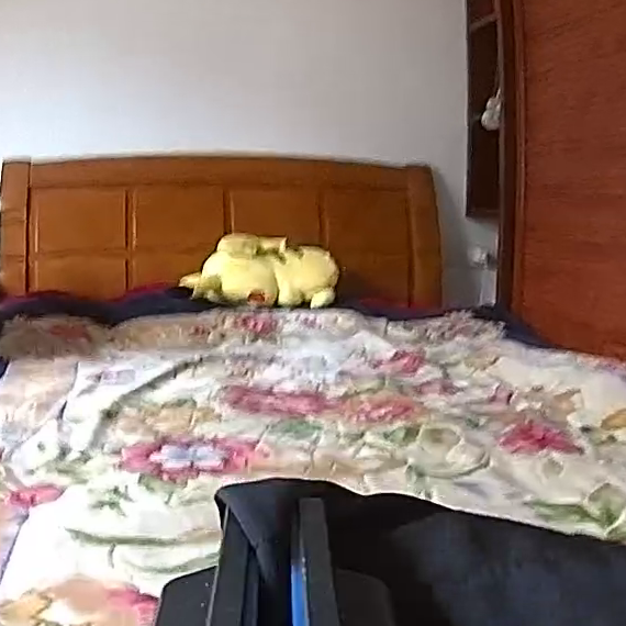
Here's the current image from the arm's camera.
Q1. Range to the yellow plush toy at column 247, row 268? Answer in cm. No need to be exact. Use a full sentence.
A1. From where the picture was taken, the yellow plush toy at column 247, row 268 is about 186 centimeters away.

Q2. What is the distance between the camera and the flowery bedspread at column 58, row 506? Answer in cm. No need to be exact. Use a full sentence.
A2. In camera coordinates, the flowery bedspread at column 58, row 506 has a depth of 71 centimeters.

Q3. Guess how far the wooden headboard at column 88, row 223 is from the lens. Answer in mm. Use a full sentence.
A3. In this image, the depth of the wooden headboard at column 88, row 223 is roughly 1949 millimeters.

